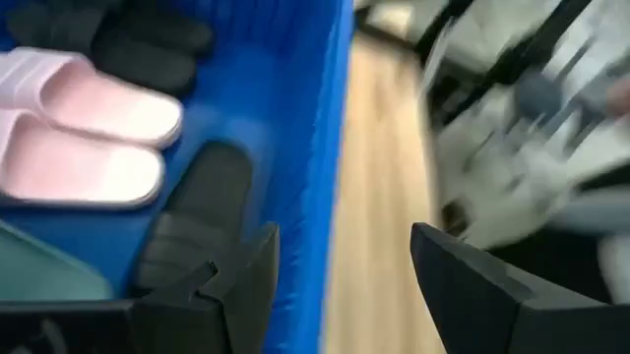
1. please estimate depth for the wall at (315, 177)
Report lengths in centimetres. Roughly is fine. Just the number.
28
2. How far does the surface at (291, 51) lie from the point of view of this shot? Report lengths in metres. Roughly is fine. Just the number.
0.57
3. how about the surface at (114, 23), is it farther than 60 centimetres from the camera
no
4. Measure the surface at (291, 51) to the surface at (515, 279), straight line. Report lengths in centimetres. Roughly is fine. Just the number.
57
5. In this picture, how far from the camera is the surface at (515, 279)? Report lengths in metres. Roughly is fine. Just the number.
0.07
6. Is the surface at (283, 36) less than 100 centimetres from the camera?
yes
